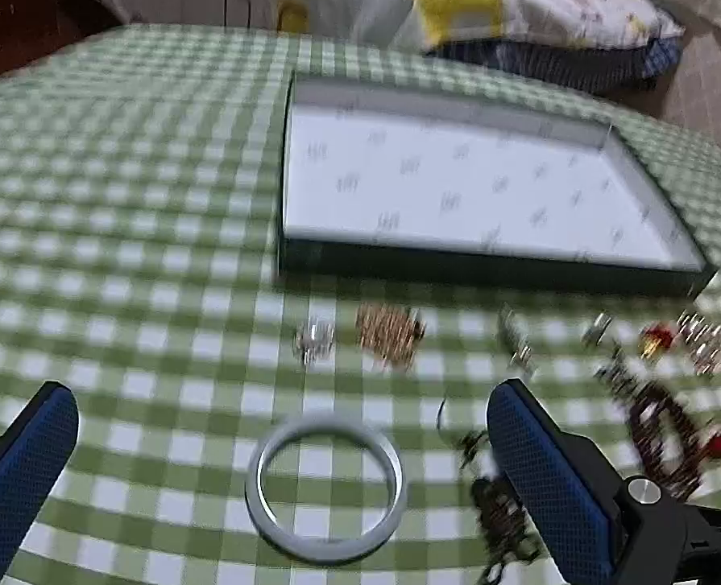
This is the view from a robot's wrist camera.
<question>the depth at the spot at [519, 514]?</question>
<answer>208 mm</answer>
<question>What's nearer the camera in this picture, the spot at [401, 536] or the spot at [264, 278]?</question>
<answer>the spot at [401, 536]</answer>
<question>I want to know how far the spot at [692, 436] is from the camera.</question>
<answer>247 mm</answer>
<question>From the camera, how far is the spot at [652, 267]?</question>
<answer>296 mm</answer>
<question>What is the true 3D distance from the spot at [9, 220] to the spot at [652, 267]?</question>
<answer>432 mm</answer>
